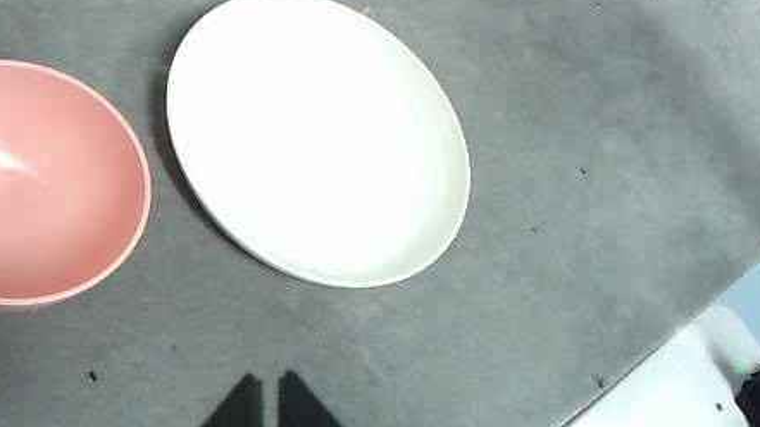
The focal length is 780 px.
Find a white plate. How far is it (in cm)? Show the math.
Location: (317, 138)
Edges: (198, 21), (435, 258)
Span in the image = √((435 - 198)² + (258 - 21)²) = 335 px
True span ≈ 20.0 cm
Depth = focal length · true span / span in the image = 780 · 20.0 / 335 = 46.6 cm
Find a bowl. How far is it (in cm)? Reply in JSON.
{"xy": [7, 181], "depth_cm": 39.9}
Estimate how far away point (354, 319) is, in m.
0.449
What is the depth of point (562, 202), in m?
0.560
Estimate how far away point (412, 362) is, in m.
0.452
